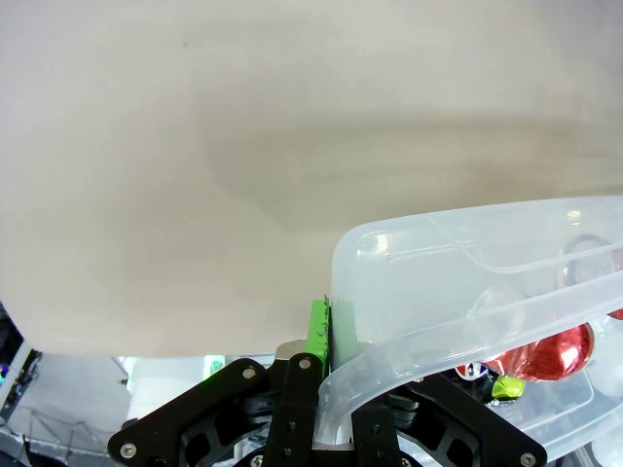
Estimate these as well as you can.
What depth would a depth sensor at the camera report for the spot at (157,63)? Use mm. Return JSON.
=> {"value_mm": 234}
From the camera's point of view, how much farther is the spot at (38,374) than the spot at (308,26)? Use mm. Return JSON.
=> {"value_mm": 1256}
I want to know how far the spot at (458,26) is from the camera. Use mm. Return JSON.
=> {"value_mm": 236}
How far does the spot at (561,58) lie from the point of view of this shot? Use mm. Return JSON.
=> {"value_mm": 249}
